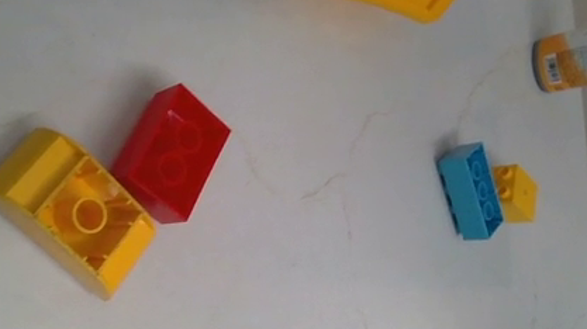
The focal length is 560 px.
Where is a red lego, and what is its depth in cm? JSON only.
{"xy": [172, 151], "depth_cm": 22.3}
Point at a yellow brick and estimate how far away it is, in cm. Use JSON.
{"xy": [515, 187], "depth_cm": 41.3}
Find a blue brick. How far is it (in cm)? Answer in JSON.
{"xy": [466, 173], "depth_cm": 38.0}
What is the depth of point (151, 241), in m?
0.24
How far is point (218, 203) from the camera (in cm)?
26.4
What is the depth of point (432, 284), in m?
0.38
